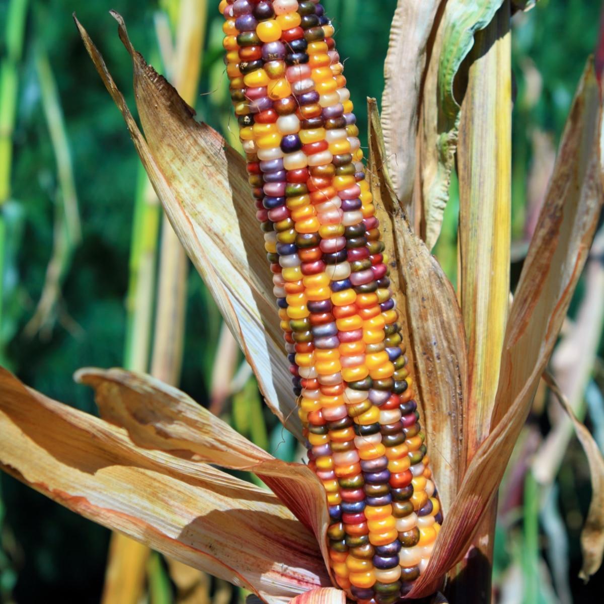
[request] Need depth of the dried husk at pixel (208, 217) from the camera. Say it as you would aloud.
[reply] Fourteen inches
